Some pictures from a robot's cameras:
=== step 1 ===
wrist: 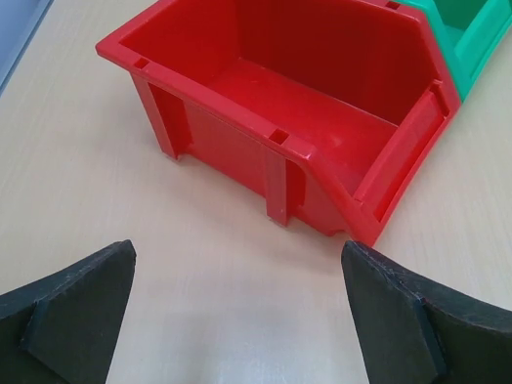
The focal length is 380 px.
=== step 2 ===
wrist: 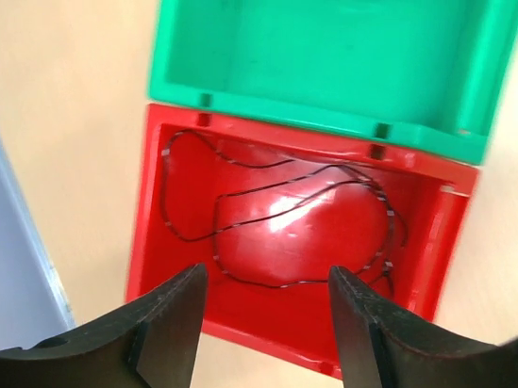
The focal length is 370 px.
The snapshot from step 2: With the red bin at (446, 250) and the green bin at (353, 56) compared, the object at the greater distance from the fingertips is the green bin.
